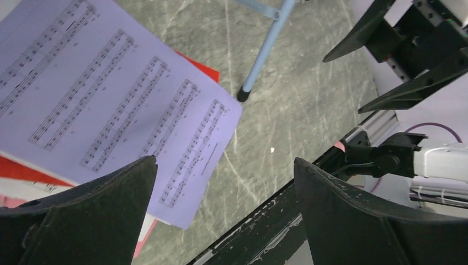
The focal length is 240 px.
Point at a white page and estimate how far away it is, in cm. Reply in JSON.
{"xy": [107, 101], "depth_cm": 29.2}
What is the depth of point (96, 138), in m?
0.282
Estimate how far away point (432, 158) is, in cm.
39.6
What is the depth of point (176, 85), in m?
0.341
